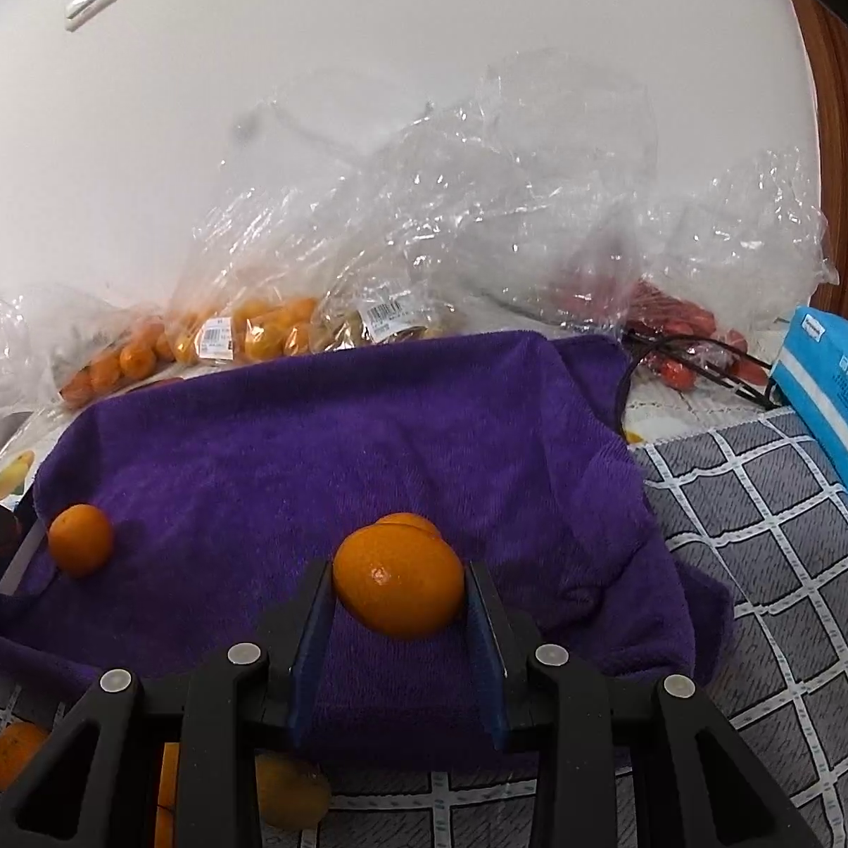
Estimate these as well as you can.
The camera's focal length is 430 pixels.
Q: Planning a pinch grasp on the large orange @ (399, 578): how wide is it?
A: Approximately 35 millimeters.
